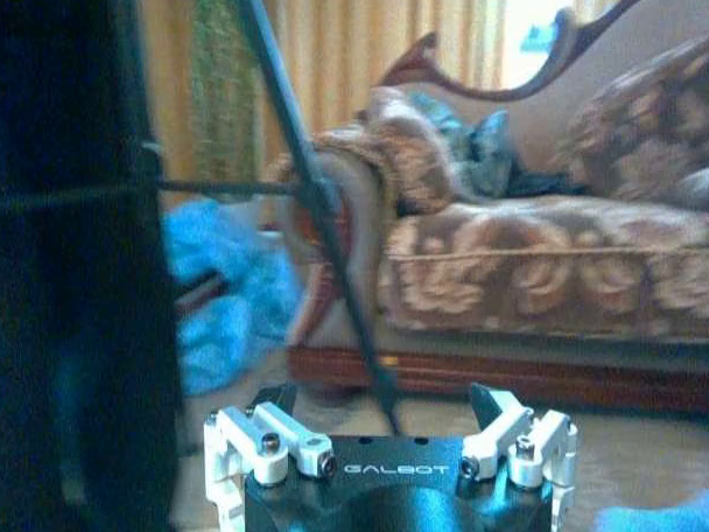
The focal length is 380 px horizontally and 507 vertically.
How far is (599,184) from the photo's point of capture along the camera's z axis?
1411 millimetres

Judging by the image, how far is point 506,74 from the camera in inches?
86.82

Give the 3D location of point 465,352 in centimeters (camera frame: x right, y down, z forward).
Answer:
(32.2, 18.8, 108.5)

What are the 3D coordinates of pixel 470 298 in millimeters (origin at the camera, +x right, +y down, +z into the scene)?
(296, 61, 957)

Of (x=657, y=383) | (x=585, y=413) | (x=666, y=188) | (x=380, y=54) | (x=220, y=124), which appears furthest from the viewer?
(x=380, y=54)

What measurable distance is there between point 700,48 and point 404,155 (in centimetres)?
129.2

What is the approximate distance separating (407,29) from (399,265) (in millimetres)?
1644

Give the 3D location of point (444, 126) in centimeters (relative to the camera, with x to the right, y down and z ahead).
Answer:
(38.4, -44.2, 159.7)

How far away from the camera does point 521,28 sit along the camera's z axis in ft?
7.406

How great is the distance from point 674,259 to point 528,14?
1787 millimetres

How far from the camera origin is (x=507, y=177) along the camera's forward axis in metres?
1.453

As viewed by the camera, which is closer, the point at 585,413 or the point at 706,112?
the point at 585,413

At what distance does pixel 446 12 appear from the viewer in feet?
7.220

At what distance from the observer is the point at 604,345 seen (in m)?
1.015

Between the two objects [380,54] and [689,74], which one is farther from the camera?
[380,54]

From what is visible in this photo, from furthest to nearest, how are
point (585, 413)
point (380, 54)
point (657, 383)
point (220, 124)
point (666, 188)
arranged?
point (380, 54), point (220, 124), point (666, 188), point (585, 413), point (657, 383)

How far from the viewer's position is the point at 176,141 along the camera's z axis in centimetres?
242.5

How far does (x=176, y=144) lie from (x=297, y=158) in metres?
2.255

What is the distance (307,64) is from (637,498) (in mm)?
2226

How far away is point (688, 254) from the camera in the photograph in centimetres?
87.5

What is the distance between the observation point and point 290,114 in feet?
1.560

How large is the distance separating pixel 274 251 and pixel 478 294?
0.863 metres

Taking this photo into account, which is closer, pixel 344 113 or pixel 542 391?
pixel 542 391
